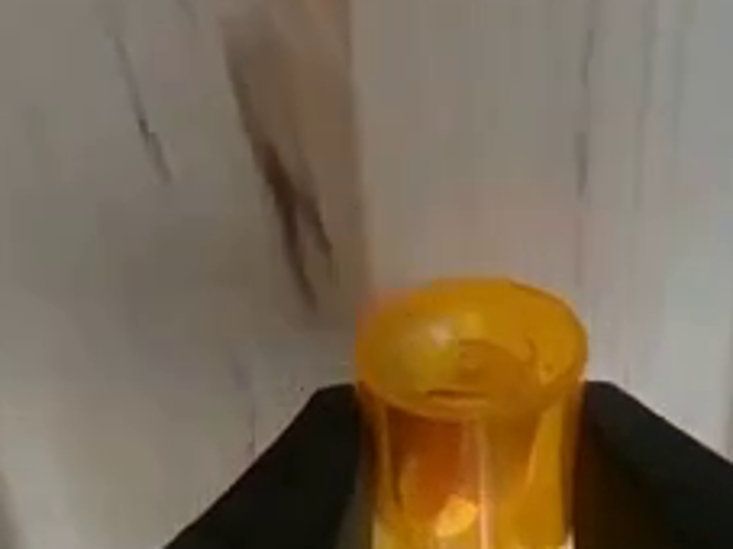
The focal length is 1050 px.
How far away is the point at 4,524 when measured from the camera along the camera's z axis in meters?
0.13

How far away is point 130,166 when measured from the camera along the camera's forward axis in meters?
0.11

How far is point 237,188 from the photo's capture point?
11.3cm

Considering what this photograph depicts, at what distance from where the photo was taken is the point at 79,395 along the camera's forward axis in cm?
12.3

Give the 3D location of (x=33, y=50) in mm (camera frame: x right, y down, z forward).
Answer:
(-33, -23, 105)

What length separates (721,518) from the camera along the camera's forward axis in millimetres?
75

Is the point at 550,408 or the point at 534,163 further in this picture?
the point at 534,163

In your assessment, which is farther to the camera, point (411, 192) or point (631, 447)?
point (411, 192)

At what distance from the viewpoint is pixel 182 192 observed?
0.370ft

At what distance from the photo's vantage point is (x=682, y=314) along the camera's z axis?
12.6 centimetres

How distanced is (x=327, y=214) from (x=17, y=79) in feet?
0.12

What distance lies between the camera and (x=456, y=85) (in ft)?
0.36

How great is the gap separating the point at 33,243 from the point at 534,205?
0.06m

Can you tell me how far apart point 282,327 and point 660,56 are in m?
0.05

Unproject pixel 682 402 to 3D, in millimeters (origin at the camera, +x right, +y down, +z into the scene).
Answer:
(40, 16, 132)

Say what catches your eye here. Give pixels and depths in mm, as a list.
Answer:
- orange bottle (469, 395): 95 mm
